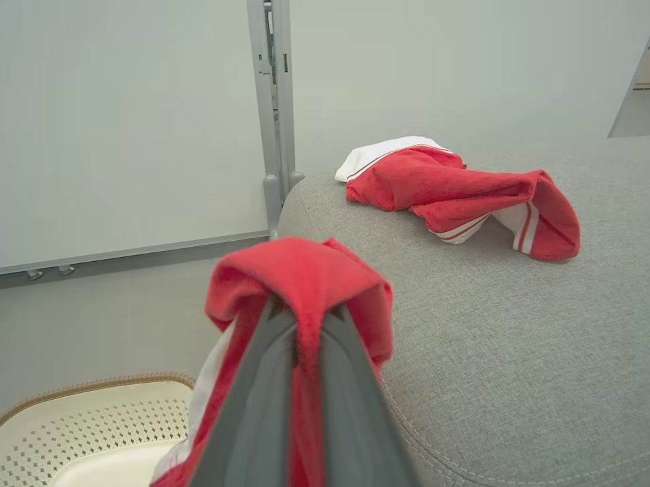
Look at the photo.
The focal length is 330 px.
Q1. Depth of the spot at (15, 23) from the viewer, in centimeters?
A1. Relative to the camera, the spot at (15, 23) sits at a depth of 52.6 centimeters.

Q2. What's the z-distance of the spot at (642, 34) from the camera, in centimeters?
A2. The spot at (642, 34) lies at roughly 87.6 centimeters from the camera.

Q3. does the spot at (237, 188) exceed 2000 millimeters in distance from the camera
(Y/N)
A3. N

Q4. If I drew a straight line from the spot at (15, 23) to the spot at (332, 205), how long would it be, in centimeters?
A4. The estimated distance from the spot at (332, 205) to the spot at (15, 23) is 67.5 centimeters.

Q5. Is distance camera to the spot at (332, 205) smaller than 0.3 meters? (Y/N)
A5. N

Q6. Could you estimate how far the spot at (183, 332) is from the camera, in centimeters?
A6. Relative to the camera, the spot at (183, 332) sits at a depth of 70.0 centimeters.

